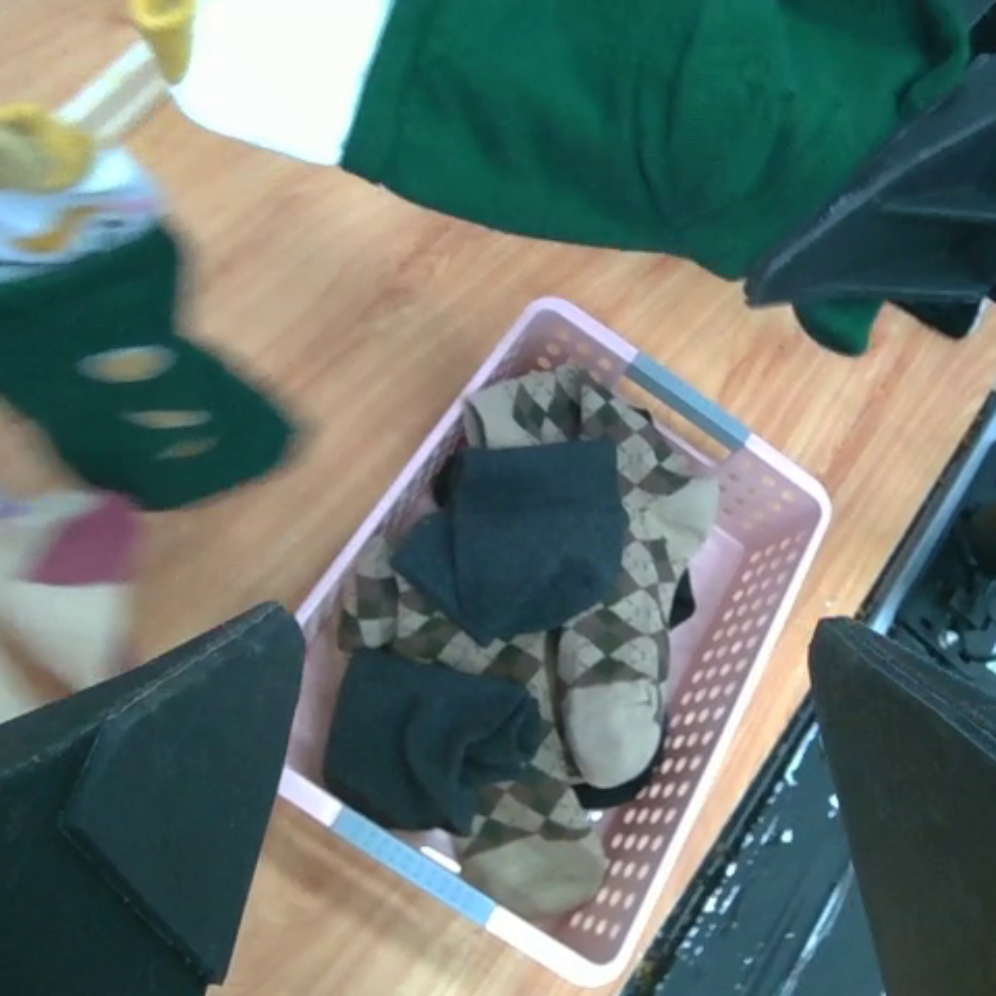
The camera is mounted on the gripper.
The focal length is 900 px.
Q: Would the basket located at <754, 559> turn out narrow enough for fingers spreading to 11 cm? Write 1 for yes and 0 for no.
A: 0
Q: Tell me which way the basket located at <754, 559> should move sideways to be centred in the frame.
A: left
